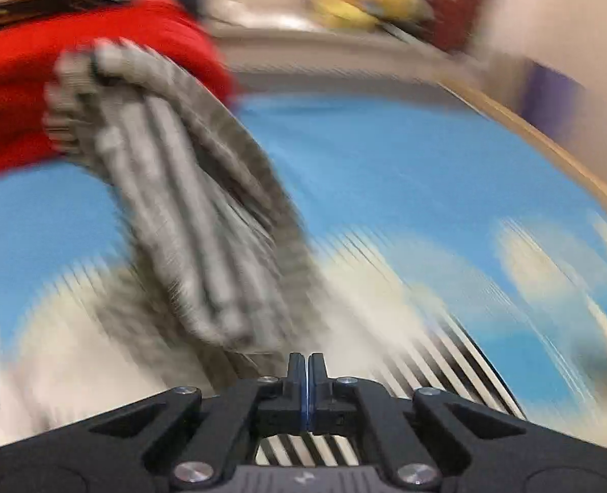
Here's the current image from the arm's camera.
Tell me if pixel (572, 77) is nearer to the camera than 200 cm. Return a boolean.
True
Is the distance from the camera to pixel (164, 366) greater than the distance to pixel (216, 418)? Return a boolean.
True
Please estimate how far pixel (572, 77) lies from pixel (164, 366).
145.6 cm
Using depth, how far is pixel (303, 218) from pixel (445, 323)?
22.5 cm
